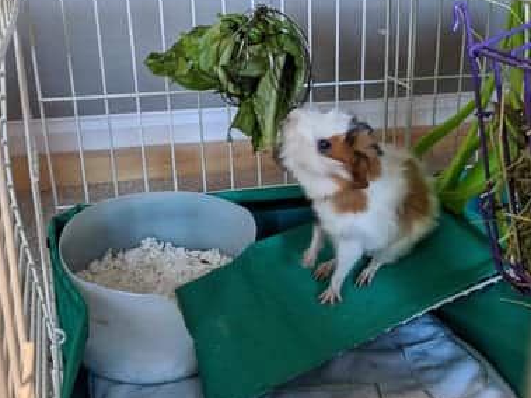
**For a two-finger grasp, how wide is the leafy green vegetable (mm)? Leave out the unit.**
150

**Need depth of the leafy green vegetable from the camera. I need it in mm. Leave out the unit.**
996

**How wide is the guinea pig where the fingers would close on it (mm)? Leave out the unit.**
99

